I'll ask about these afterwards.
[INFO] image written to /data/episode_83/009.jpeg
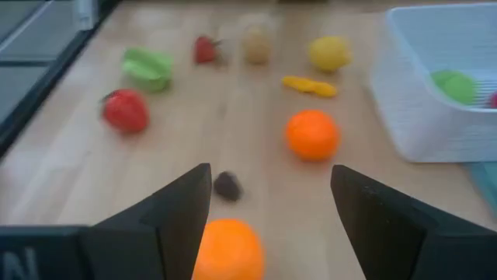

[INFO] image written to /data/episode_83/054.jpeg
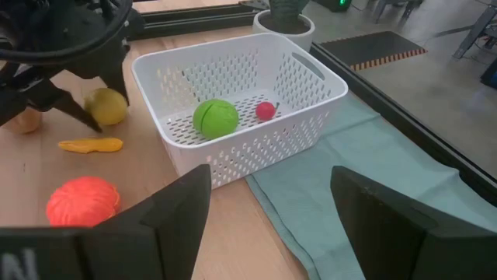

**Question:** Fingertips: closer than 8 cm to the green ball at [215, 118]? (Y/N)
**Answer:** N.

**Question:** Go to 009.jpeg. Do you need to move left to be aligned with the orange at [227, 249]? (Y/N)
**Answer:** Y.

